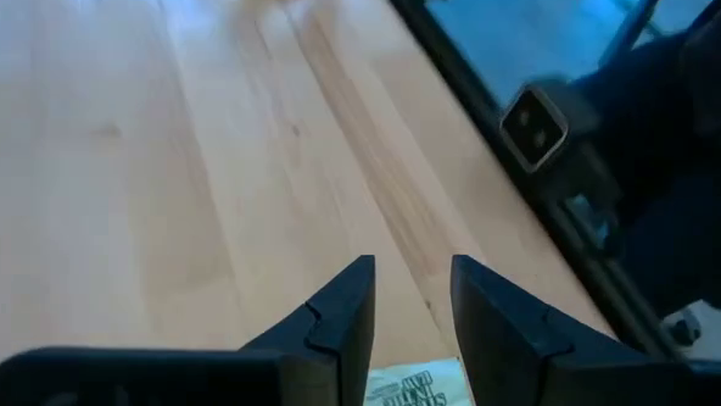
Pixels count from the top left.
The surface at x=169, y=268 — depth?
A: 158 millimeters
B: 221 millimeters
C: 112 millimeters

B

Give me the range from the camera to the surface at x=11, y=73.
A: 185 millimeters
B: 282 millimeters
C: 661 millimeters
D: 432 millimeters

B

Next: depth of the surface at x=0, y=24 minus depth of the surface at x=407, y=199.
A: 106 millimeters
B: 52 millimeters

B

